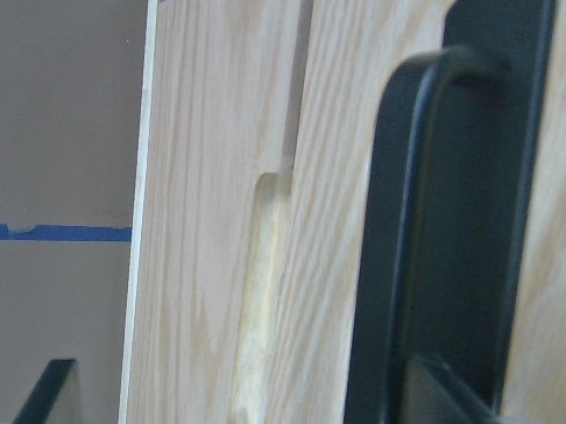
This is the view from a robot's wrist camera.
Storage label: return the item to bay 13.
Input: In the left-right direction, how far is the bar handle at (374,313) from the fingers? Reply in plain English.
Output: I'd say 3.3cm right.
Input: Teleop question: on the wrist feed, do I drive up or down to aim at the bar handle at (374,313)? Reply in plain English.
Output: It's up.
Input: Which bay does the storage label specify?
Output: Bay 13
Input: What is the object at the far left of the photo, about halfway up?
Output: It is a narrow blue strip that resembles tape.
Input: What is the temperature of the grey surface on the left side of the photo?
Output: The temperature of the grey surface cannot be determined from the photo.
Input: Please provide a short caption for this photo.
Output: Black handle on a pale wooden panel
